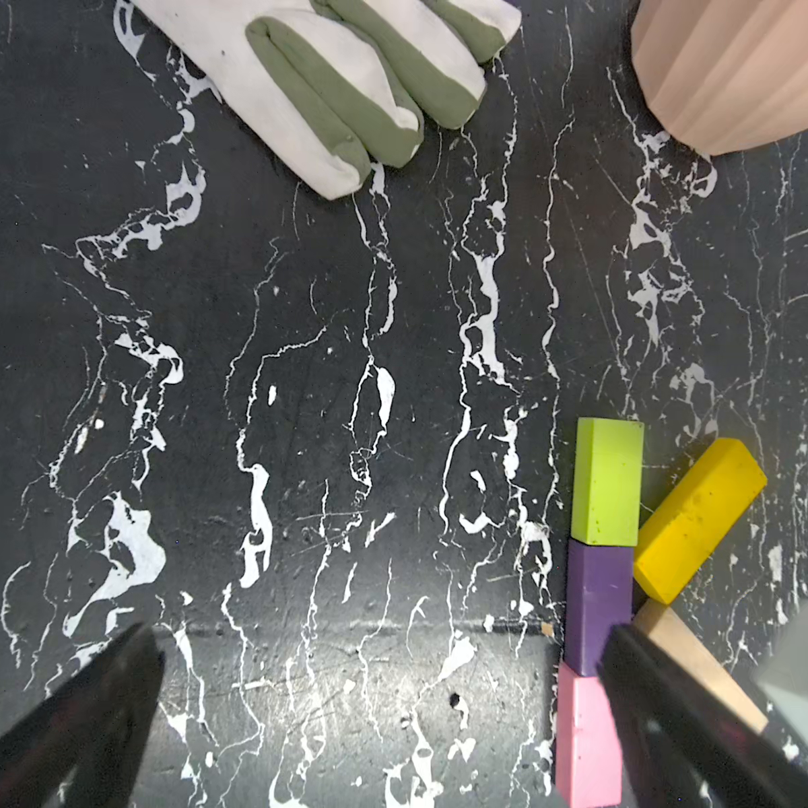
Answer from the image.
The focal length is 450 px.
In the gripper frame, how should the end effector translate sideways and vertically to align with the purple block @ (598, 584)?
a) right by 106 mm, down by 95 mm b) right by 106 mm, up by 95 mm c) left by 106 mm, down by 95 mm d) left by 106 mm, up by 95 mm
a
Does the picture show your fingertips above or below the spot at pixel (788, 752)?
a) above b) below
a
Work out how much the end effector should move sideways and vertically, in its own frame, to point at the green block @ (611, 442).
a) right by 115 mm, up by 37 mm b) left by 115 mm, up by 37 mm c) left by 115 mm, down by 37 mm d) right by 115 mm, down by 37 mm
d
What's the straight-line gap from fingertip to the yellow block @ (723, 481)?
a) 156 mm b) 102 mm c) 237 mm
c
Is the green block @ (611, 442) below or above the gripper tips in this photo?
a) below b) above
b
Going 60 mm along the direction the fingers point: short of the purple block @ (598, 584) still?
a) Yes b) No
a
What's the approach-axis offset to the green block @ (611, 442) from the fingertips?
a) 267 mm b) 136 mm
b
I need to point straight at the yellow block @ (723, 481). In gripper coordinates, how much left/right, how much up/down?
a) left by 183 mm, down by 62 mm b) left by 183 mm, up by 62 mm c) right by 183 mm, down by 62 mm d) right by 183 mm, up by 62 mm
c
